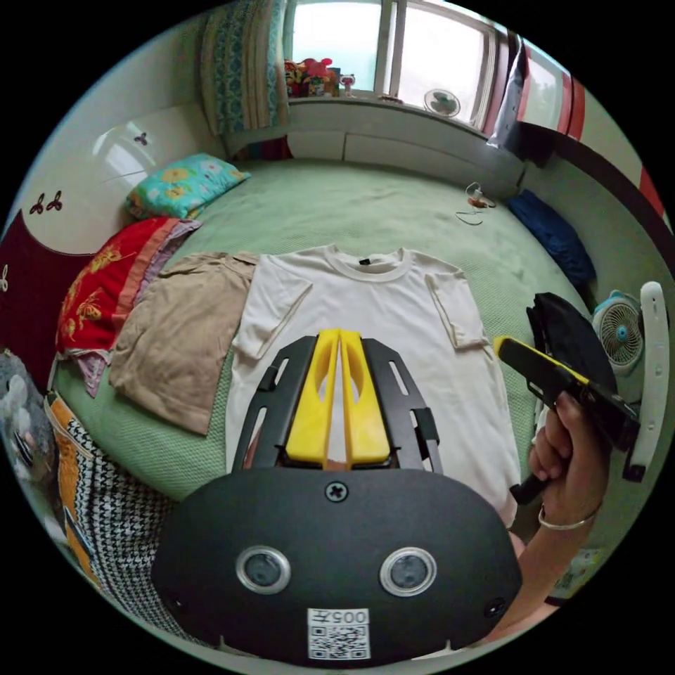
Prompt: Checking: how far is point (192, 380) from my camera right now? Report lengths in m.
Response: 0.315 metres

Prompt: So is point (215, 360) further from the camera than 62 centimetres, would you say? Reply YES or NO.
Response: NO

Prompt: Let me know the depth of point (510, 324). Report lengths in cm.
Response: 42.8 centimetres

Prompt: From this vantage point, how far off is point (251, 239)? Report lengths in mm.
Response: 553 millimetres

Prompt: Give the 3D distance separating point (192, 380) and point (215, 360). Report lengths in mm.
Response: 63 millimetres

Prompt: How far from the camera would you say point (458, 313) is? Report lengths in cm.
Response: 43.1 centimetres

